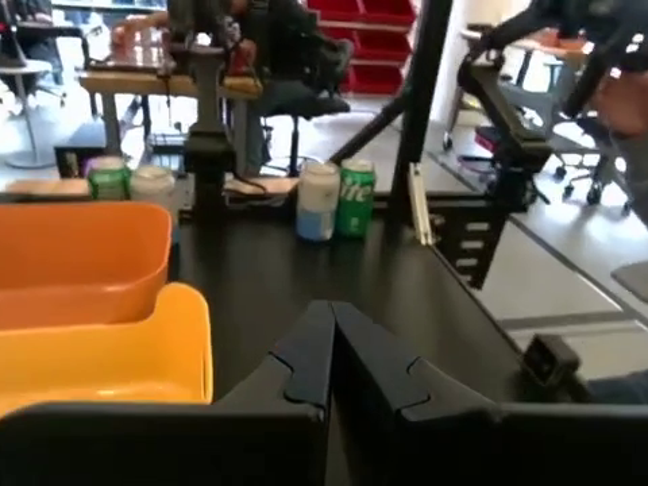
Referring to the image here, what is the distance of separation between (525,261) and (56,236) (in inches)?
89.41

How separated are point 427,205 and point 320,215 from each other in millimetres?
256

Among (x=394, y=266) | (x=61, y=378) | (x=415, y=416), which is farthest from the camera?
(x=394, y=266)

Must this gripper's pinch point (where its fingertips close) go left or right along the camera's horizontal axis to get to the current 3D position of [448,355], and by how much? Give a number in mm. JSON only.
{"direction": "right", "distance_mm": 147}

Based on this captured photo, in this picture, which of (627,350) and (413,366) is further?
(627,350)

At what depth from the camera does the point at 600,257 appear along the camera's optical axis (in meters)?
2.450

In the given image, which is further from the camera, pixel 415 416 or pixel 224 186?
pixel 224 186

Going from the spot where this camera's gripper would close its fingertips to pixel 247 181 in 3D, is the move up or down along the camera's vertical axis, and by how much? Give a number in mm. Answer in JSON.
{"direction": "up", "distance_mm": 139}

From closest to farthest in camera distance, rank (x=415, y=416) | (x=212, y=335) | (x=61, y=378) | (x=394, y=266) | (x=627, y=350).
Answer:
(x=415, y=416)
(x=61, y=378)
(x=212, y=335)
(x=394, y=266)
(x=627, y=350)

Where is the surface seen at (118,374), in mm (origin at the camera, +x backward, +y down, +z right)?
(-424, 133, -208)

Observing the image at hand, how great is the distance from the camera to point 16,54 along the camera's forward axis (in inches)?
112.65

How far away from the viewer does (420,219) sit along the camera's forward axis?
2.564 ft

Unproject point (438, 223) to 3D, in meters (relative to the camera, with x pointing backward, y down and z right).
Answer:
(-0.890, -0.039, 0.224)

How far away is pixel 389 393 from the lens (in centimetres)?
6.4

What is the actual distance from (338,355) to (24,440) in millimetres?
61

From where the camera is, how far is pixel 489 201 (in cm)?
89.4

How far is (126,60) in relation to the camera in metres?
1.751

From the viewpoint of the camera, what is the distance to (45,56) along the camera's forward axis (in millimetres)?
3031

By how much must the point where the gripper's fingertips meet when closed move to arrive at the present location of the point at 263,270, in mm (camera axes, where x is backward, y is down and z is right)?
(-536, 21, -92)

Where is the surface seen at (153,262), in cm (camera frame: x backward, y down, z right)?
(-56.0, 2.6, -22.6)

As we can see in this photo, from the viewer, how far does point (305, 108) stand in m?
2.204

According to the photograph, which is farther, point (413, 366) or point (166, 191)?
point (166, 191)

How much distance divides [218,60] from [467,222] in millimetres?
580

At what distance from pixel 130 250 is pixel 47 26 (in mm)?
3218

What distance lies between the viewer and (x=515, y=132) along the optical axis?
84.6cm

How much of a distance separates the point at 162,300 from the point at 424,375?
375 millimetres

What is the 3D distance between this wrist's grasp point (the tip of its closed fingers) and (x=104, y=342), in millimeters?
374
